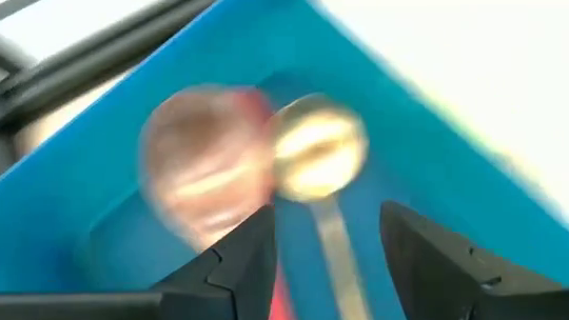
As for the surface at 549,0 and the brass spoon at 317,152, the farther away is the surface at 549,0.
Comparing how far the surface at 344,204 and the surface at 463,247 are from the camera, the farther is the surface at 344,204.
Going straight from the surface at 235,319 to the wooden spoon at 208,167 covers 4 in.
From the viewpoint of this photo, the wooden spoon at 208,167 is 6 in away.
